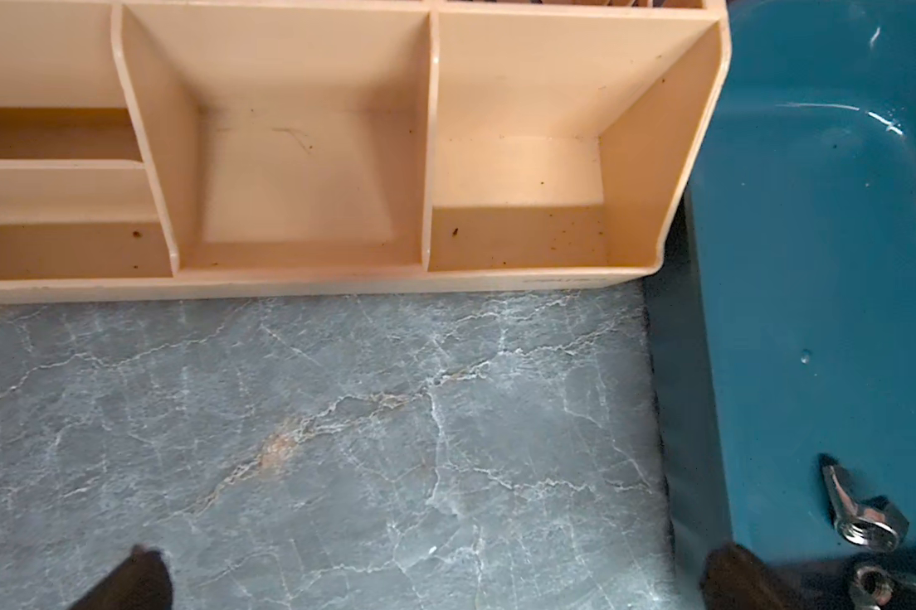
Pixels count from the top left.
Relative to the gripper, is the storage box at pixel (855,282) on the left? Reply YES or NO.
NO
Going 0.4 m along the direction the fingers point: short of the storage box at pixel (855,282) still? Reply YES or NO.
NO
